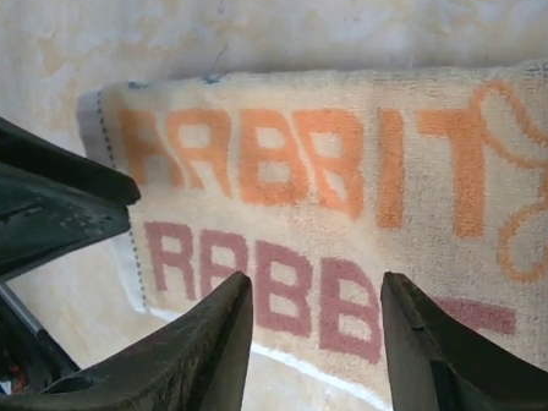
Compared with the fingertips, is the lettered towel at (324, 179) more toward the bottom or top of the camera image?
top
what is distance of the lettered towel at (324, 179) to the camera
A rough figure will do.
21 cm
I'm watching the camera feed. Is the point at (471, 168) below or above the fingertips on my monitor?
above
